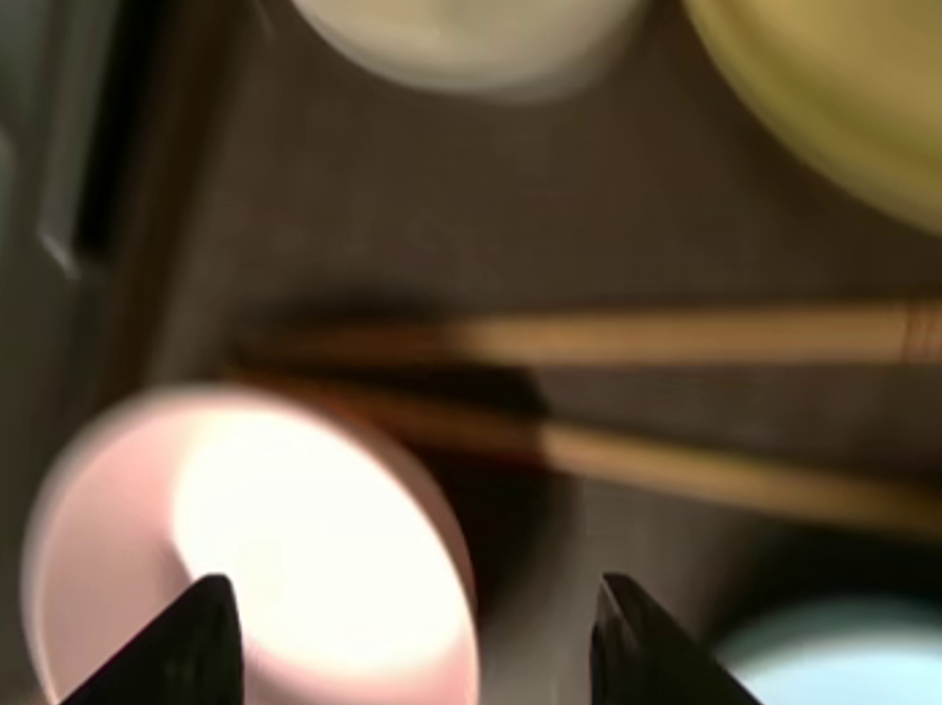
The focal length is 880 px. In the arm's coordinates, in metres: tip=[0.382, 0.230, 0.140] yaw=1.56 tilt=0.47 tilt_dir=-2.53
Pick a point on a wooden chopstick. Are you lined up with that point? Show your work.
Wooden chopstick: at (821, 497)
Where the gripper would land: (562, 434)
Offset right in the picture ≈ 0.062 m
Offset up in the picture ≈ -0.012 m
Picture right, in the arm's axes = (cos(yaw), sin(yaw)) = (cos(1.56), sin(1.56)) = (0.011, 1.000)
Picture up, in the arm's axes = (-sin(yaw), cos(yaw)) = (-1.000, 0.011)
Move = offset right * picture right + offset up * picture up = 0.062 * (0.011, 1.000) + (-0.012) * (-1.000, 0.011) = (0.013, 0.062) m
New position = tip + move = (0.382, 0.230) + (0.013, 0.062) = (0.395, 0.292) m
Distance to move = sqrt(0.013^2 + 0.062^2) = 0.063 m
Lined up (within 0.02 m)? 0.063 >= 0.02, so no
